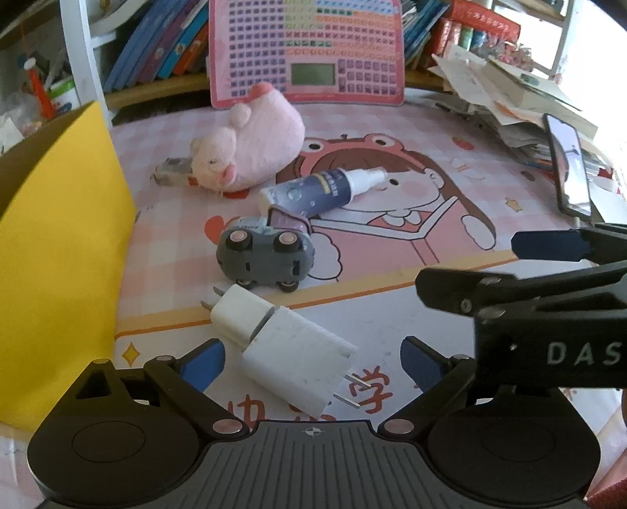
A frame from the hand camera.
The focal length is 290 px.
- In this image, which is closer: the grey toy car seen at (266, 255) or the point at (245, 102)?
- The grey toy car seen at (266, 255).
- Length of the straight line joining the dark blue spray bottle seen at (319, 190) and the grey toy car seen at (266, 255)?
- Around 3.1 inches.
- In this picture, how far from the camera is the white charger plug seen at (285, 345)?
- Around 5.8 inches.
